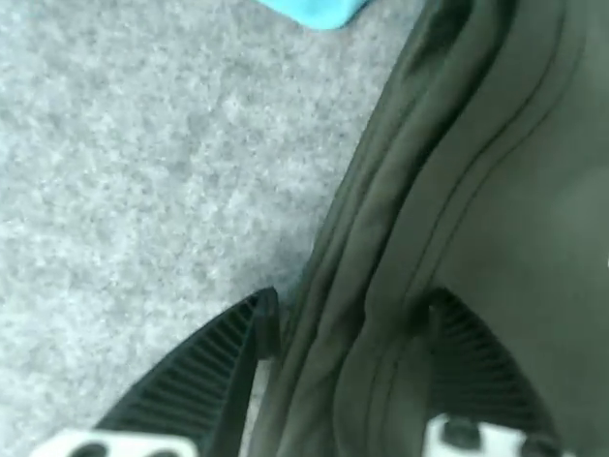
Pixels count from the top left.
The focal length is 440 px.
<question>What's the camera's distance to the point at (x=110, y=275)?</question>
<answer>about 11.6cm</answer>
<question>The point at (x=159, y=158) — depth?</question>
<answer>about 11.2cm</answer>
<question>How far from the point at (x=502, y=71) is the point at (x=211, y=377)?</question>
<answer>about 10.1cm</answer>
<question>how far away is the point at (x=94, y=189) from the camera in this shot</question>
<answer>about 11.2cm</answer>
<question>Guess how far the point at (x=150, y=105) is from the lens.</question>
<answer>about 11.0cm</answer>
